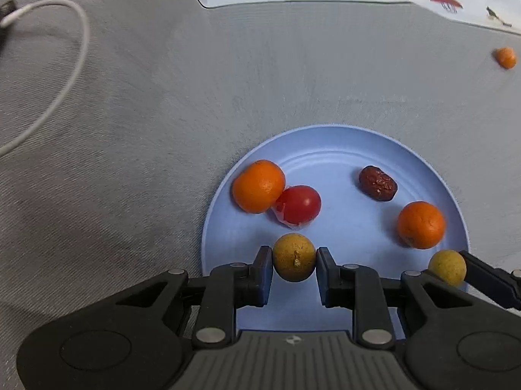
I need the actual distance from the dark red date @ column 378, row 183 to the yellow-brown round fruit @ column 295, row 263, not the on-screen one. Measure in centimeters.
Around 11cm, point to point.
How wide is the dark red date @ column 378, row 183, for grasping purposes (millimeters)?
Best guess: 23mm.
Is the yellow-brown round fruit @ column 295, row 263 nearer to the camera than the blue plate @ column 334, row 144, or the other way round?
That's the yellow-brown round fruit.
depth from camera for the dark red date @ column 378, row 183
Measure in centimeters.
Roughly 21cm from the viewpoint.
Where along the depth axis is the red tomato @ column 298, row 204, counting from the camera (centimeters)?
About 19cm.
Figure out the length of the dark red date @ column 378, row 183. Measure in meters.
around 0.03m
